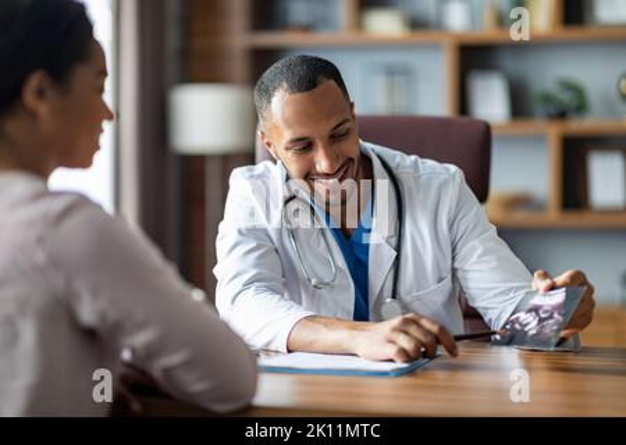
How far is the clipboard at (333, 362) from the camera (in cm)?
223.4
